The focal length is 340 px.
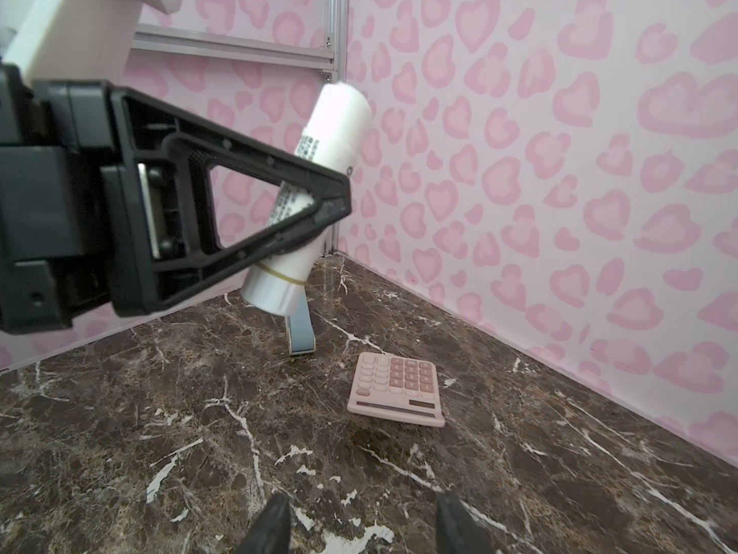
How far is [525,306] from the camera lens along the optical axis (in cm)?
60.9

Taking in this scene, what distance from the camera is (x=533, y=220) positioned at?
1.863ft

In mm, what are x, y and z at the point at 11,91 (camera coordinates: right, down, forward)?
(-86, -42, 82)

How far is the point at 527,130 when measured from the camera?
54.3cm

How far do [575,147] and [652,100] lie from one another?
0.296 feet

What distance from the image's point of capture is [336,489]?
36.3 cm

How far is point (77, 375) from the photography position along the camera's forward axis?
1.511 feet

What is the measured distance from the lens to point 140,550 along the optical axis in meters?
0.299

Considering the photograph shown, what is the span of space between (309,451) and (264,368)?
15.1 cm

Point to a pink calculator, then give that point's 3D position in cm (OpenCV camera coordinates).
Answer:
(397, 390), at (3.7, 14.3, 45.7)

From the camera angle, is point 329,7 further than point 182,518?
Yes

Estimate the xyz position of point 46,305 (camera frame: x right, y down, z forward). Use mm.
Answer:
(-86, 7, 89)

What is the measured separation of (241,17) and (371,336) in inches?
22.17

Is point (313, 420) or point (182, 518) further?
point (313, 420)

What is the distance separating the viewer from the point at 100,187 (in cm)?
10.4

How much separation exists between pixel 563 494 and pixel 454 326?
29.9cm

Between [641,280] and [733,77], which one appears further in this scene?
[641,280]

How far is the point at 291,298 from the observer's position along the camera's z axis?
144mm
